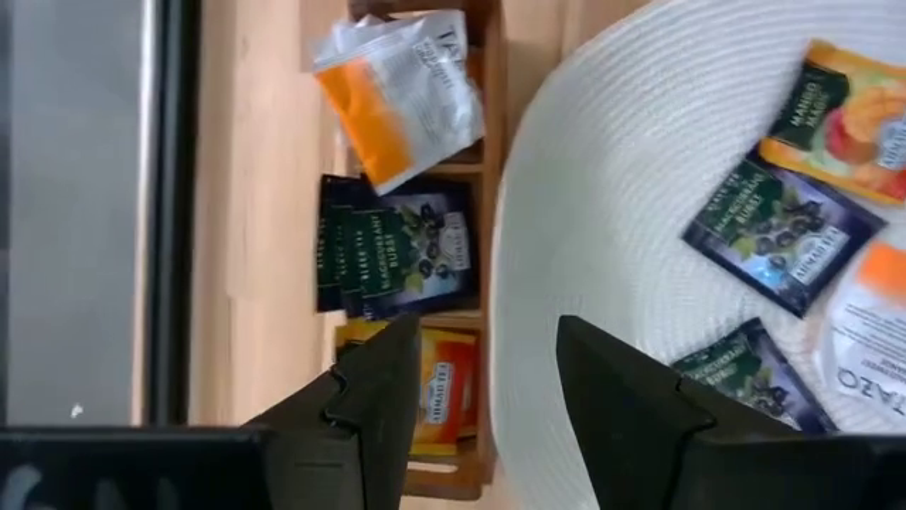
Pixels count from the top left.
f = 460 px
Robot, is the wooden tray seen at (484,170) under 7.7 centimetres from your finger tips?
no
